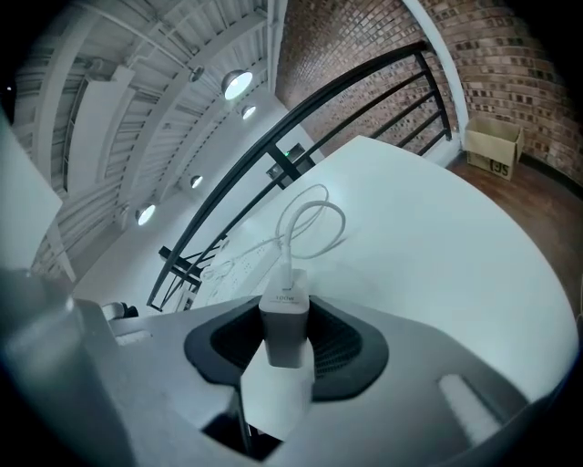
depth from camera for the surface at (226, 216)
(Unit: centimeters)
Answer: 527.7 centimeters
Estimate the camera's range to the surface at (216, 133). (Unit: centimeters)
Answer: 418.6 centimeters
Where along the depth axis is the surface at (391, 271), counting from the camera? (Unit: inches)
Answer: 4.1 inches
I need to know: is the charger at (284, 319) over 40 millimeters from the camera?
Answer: Yes
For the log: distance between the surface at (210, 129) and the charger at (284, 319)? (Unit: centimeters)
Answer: 601.8 centimeters
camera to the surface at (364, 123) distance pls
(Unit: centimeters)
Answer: 182.7 centimeters
